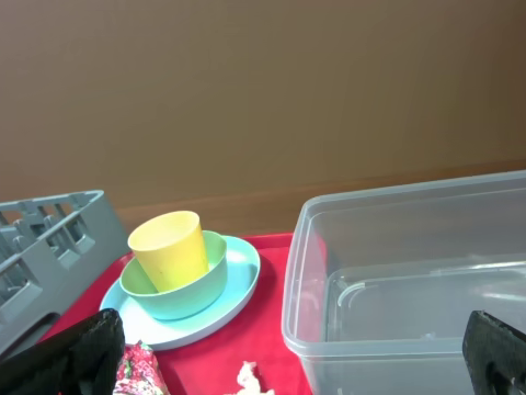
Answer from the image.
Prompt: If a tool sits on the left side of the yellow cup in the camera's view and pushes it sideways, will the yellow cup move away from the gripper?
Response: no

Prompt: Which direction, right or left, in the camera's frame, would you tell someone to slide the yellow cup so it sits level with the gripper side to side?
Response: right

